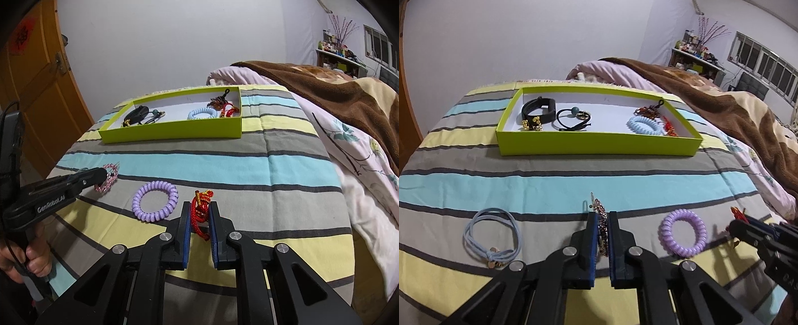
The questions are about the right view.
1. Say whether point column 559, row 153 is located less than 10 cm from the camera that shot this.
No
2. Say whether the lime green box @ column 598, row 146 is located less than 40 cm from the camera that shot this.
Yes
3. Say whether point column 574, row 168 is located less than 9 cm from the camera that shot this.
No
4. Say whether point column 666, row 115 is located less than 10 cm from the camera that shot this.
No
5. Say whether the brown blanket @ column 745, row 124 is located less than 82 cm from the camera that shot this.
Yes
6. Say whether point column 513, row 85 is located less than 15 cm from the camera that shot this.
No
